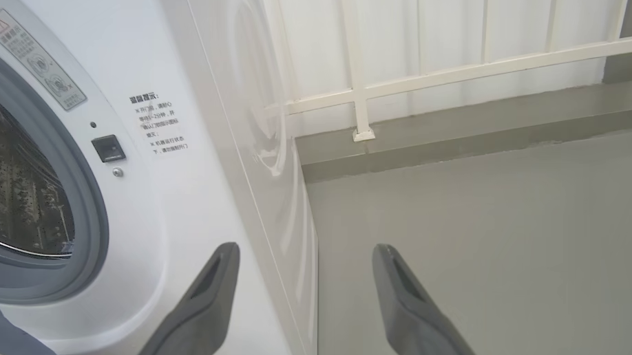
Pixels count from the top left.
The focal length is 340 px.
Question: Not the pixel distance, the real one: how far is the spot at [433, 223] from the white railing located at [478, 71]?
(A) 47 centimeters (B) 23 centimeters
Answer: A

Question: Under 230 centimeters from the camera, the white railing located at [478, 71]?
(A) No (B) Yes
Answer: B

Question: what is distance of the spot at [544, 238] to the camera
(A) 7 centimeters (B) 15 centimeters (C) 66 centimeters (D) 31 centimeters
Answer: C

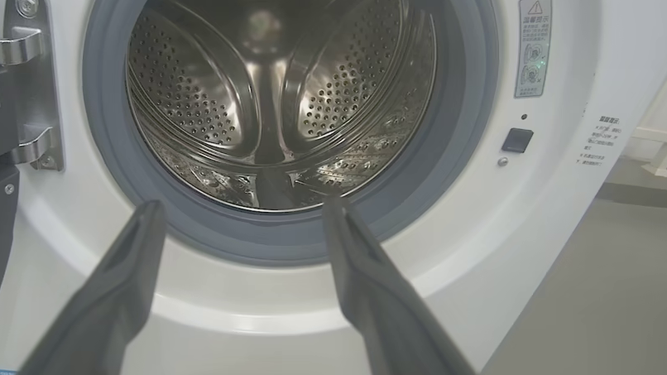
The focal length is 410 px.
Question: Not the pixel distance, the real one: how far is the spot at [607, 327] from the spot at [611, 16]?
(A) 153 centimeters (B) 77 centimeters
Answer: B

Question: Under 50 centimeters from the camera, the spot at [62, 131]?
(A) Yes (B) No
Answer: A

Question: what is distance of the spot at [611, 16] to the camera
(A) 15 centimeters (B) 31 centimeters
Answer: B

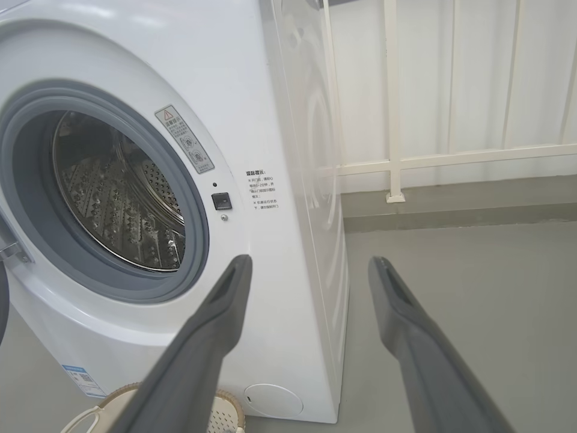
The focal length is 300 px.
Question: Not the pixel distance, the real one: how far is the spot at [324, 372] from the white railing located at [488, 155]?
(A) 56 centimeters (B) 87 centimeters
Answer: B

Question: Under 40 centimeters from the camera, the white railing located at [488, 155]?
(A) Yes (B) No
Answer: B

Question: what is distance of the spot at [267, 285] to the camera
(A) 60 centimeters (B) 14 centimeters (C) 23 centimeters (D) 37 centimeters
Answer: D

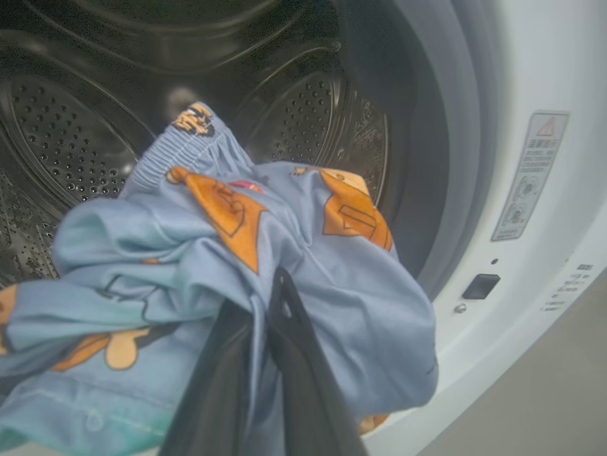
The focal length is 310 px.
Question: Not the pixel distance, the real one: how far is the spot at [542, 50] from the grey gasket located at [454, 158]?
(A) 5 centimeters (B) 3 centimeters (C) 10 centimeters
Answer: A

Question: Under 30 centimeters from the camera, the grey gasket located at [454, 158]?
(A) No (B) Yes
Answer: B

Question: what is distance of the spot at [604, 180] to the camera
(A) 17 centimeters (B) 36 centimeters
Answer: A

